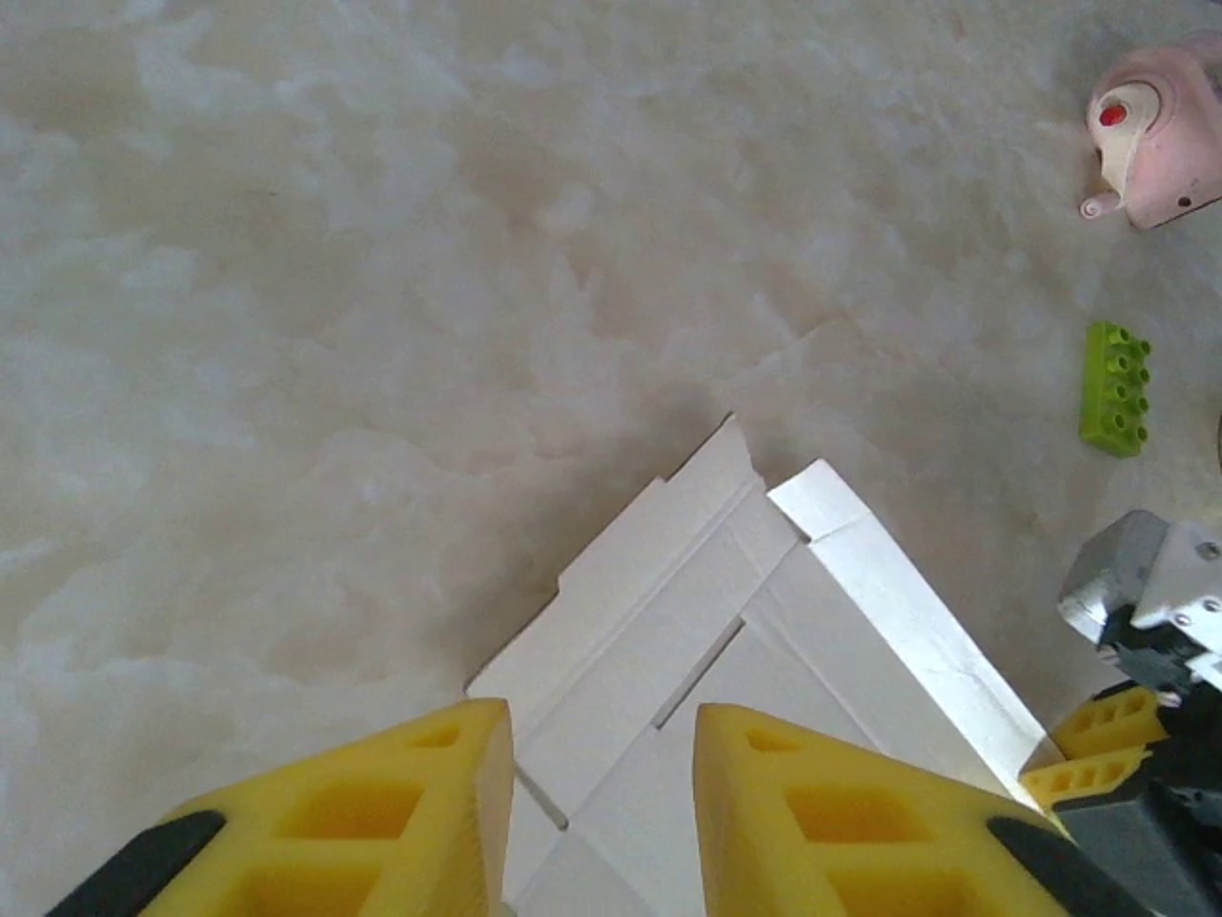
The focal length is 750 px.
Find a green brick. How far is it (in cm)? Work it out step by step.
Position in the image: (1117, 388)
Endpoints: (1113, 453), (1118, 325)
Span in pixels = √((1118 − 1113)² + (453 − 325)²) = 128 px
Physical span ≈ 6.5 cm
Distance = focal length × physical span / span in pixels = 750 × 6.5 / 128 = 38.1 cm
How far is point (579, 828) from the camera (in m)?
0.232
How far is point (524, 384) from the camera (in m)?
0.254
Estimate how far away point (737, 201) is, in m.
0.306
